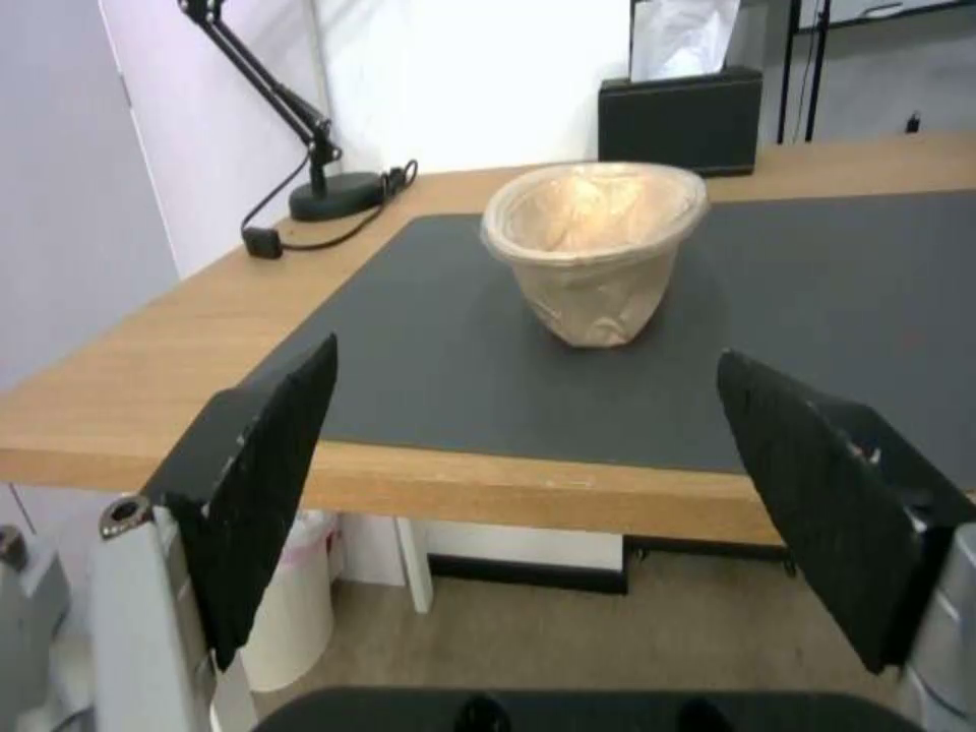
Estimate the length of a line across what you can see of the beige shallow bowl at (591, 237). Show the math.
Physical size ≈ 13.5 cm
Endpoints: (498, 190), (669, 278)
Size in pixels = √((669 - 498)² + (278 - 190)²) = 192 px
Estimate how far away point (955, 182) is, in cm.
51.0
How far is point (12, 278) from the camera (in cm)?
75.4
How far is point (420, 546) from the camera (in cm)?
120.7
